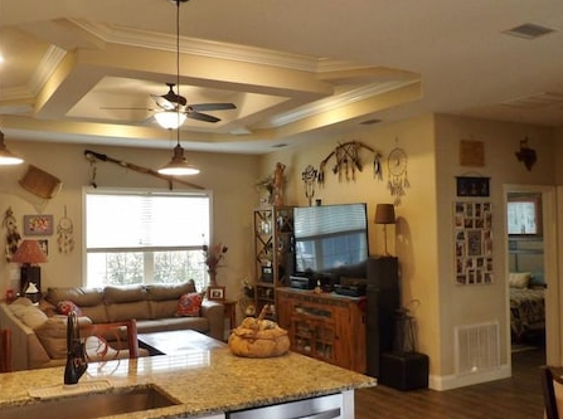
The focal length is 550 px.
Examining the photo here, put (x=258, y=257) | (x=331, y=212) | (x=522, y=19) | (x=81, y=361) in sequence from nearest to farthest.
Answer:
(x=81, y=361) < (x=522, y=19) < (x=331, y=212) < (x=258, y=257)

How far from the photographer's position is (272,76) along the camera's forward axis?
4.39 m

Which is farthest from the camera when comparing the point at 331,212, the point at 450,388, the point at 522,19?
the point at 331,212

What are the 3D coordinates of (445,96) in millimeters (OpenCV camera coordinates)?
(1382, -959, 4804)

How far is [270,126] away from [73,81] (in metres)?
3.26

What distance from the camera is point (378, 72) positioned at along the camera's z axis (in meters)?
4.49

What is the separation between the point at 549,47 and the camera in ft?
11.9

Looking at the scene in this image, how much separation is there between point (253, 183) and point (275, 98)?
3.04m

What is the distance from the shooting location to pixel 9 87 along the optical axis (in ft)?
16.9

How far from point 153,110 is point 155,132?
974 mm

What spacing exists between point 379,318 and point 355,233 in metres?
0.96

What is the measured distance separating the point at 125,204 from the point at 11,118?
6.20 feet

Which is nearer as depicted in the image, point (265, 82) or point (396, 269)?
point (265, 82)

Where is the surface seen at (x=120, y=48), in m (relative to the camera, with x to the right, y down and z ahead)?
(-1.09, -1.09, 3.71)

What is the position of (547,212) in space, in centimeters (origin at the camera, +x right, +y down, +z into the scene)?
(291, 3, 626)

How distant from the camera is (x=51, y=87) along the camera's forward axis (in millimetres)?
4471

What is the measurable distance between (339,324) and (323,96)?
8.01ft

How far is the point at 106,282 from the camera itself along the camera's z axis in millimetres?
7072

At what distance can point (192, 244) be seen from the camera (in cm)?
771

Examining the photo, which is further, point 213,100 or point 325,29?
point 213,100

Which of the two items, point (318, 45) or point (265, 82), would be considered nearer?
point (318, 45)

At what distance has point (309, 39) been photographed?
337 centimetres

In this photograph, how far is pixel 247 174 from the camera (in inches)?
322
